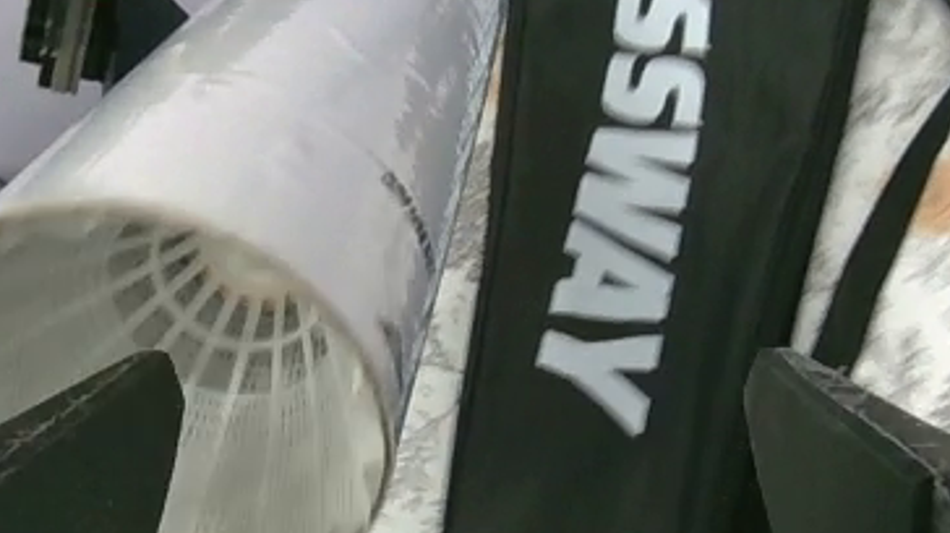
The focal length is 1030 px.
(1) How far does the tube at <277, 134> sit from the gripper fingertips?
Solution: 4 centimetres
(2) what sideways move puts the gripper in line with the white shuttlecock at <147, 330>?
Solution: left 5 centimetres
(3) How far should you strafe to line up with the bag at <692, 189>?
Solution: right 10 centimetres
